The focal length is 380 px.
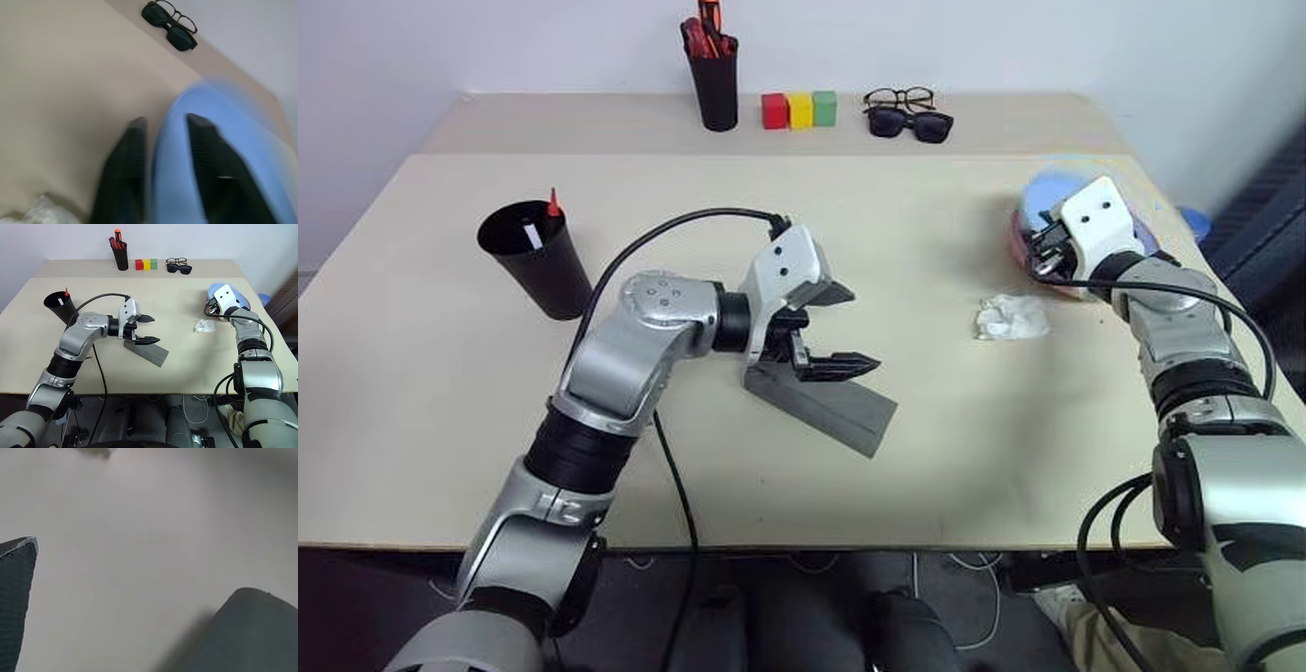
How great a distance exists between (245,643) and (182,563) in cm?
7.1

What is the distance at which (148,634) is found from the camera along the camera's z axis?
20.4 cm

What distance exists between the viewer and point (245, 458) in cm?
28.7

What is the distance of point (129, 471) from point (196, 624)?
12.6 cm

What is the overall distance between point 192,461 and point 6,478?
138mm

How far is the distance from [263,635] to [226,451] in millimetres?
167

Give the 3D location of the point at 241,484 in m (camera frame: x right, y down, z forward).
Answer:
(0.065, -0.054, 0.270)

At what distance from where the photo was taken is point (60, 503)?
0.257 metres

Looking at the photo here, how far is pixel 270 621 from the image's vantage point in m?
0.177

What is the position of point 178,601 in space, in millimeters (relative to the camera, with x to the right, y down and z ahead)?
(16, 22, 215)

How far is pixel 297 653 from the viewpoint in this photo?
167 mm

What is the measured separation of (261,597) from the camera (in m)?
0.186

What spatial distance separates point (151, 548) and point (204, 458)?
0.314 ft

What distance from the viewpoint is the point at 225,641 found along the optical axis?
17.2 cm

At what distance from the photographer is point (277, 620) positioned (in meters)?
0.177

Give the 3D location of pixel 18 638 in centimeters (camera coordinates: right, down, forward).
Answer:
(-2.9, 1.7, 8.5)

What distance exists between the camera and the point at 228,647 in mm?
170

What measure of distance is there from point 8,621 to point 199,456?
0.774 feet
